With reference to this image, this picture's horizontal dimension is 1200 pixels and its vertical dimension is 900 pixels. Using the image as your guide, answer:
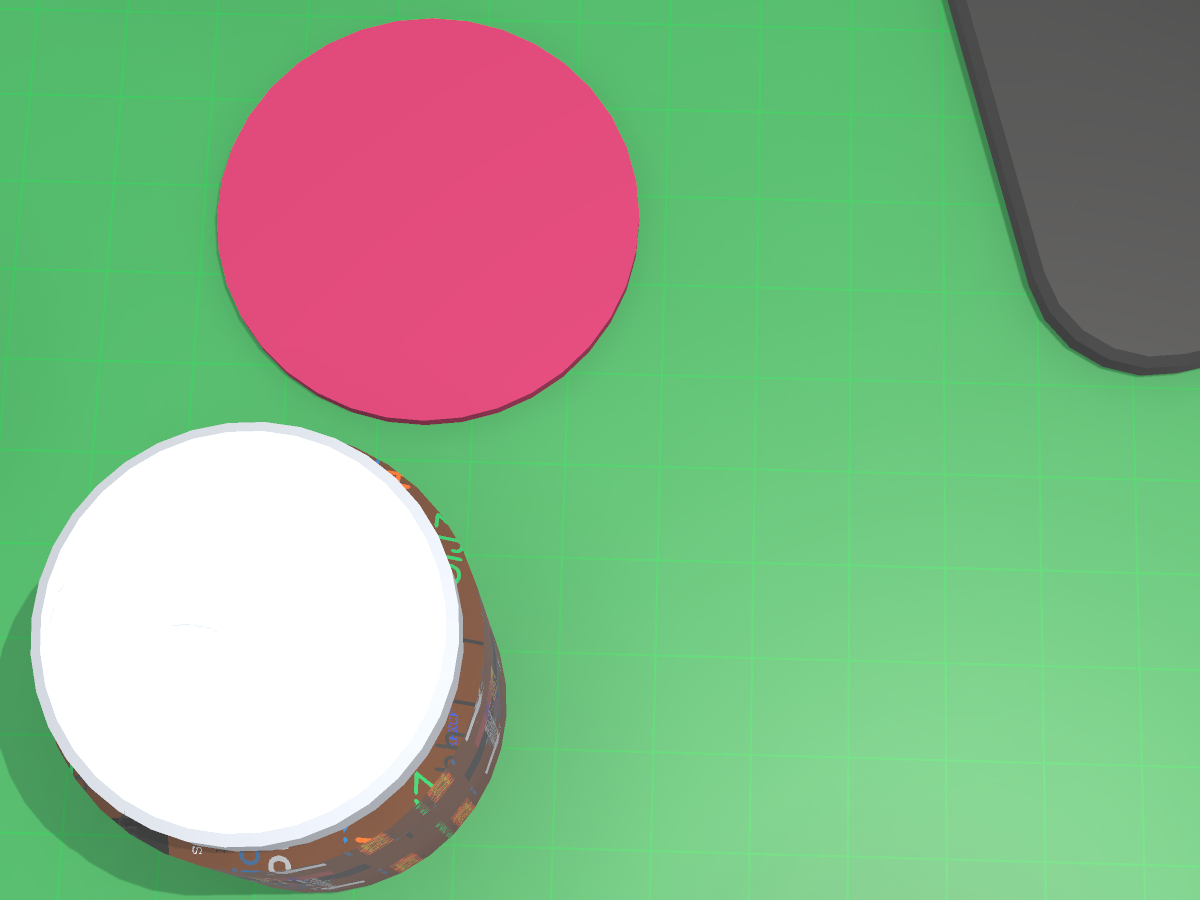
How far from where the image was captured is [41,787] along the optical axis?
477 mm

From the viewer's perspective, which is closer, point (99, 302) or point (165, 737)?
point (165, 737)

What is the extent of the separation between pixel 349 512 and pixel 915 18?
0.204m

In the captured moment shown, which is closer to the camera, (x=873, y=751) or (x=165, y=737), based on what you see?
(x=165, y=737)

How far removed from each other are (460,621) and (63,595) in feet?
0.209

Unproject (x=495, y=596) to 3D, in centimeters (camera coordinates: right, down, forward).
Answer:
(-2.2, 3.0, 48.5)

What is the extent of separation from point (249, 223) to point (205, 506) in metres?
0.135

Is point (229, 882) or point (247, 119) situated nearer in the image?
point (229, 882)

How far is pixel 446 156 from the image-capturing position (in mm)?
503

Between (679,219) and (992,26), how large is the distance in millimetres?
79

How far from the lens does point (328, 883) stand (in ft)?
1.432

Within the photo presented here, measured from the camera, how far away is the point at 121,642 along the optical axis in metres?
0.373

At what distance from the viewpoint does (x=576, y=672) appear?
1.580ft

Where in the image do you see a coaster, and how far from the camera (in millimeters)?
[428, 221], 500 millimeters

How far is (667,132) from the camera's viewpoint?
0.508m

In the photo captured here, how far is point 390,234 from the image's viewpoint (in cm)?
49.9

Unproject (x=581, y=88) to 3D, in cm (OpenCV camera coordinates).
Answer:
(-0.4, -7.8, 50.6)

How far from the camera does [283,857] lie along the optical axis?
1.257 ft
